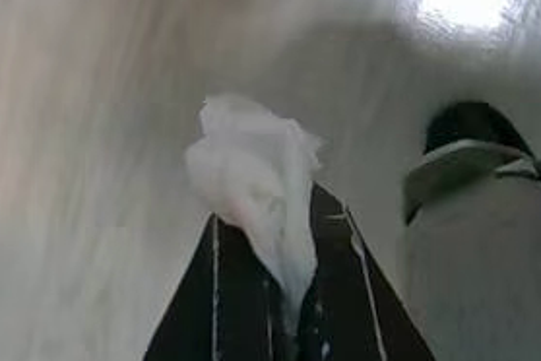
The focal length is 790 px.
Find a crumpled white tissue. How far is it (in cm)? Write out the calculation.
Location: (254, 173)
Edges: (232, 224), (318, 164)
Span in the image = √((318 − 232)² + (224 − 164)²) = 105 px
Real span ≈ 1.3 cm
Distance = focal length × real span ÷ span in the image = 790 × 1.3 ÷ 105 = 9.8 cm
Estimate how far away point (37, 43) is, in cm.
63.4
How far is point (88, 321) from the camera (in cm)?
67.0
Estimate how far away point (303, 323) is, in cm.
7.7
